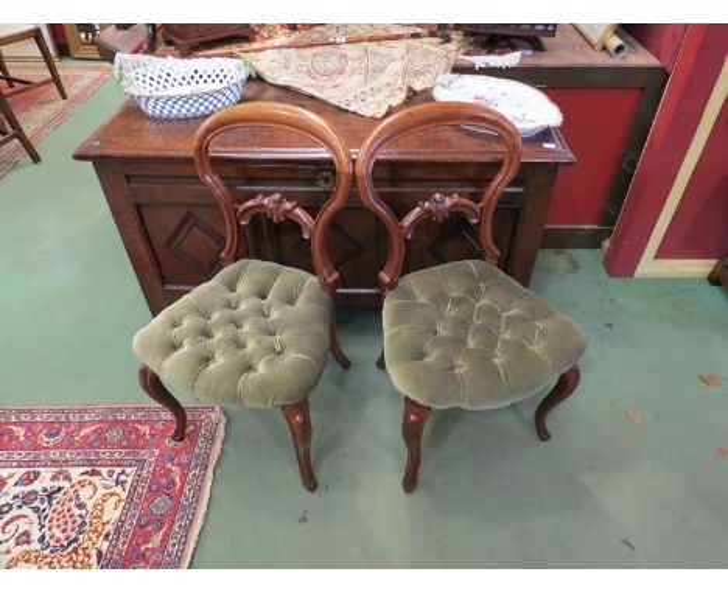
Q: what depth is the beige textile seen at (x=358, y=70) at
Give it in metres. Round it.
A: 1.8
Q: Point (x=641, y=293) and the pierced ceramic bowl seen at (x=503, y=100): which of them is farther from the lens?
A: point (x=641, y=293)
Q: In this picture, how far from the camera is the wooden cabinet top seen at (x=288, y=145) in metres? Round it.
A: 1.6
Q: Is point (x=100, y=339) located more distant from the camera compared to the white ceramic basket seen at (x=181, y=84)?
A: Yep.
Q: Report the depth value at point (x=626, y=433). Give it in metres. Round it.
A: 1.7
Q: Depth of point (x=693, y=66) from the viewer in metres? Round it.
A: 1.7
